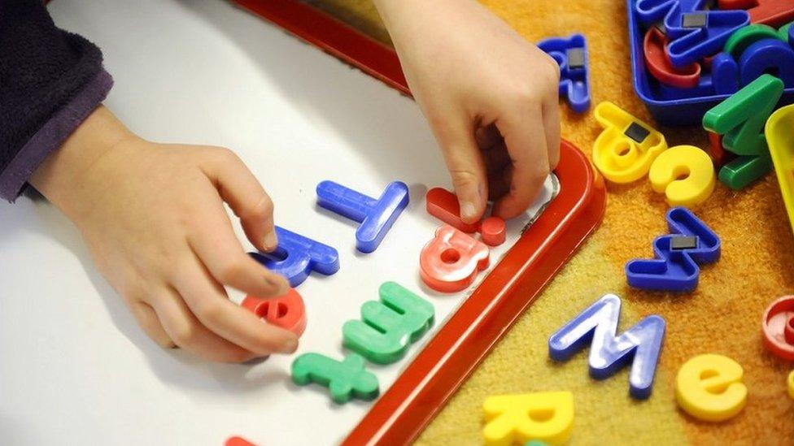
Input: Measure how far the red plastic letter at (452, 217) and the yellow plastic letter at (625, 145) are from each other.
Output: approximately 8 cm
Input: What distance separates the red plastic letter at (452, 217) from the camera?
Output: approximately 49 cm
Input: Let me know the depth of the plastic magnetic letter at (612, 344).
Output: approximately 45 cm
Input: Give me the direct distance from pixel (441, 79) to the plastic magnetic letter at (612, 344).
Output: approximately 11 cm
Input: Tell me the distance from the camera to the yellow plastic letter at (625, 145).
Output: approximately 51 cm
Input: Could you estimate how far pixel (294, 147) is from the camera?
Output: approximately 52 cm
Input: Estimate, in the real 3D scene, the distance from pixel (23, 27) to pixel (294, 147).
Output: approximately 11 cm
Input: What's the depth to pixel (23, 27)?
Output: approximately 50 cm
